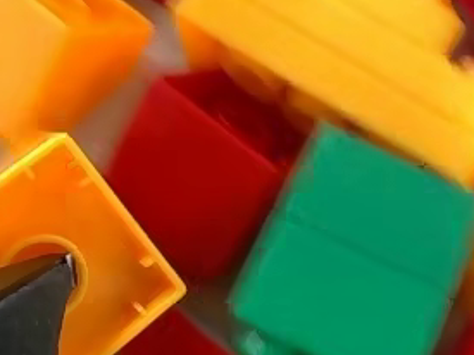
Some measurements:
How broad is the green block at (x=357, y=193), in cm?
1.8 centimetres
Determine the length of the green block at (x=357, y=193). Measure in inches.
1.3 inches
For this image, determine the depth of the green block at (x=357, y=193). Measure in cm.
11.4 centimetres
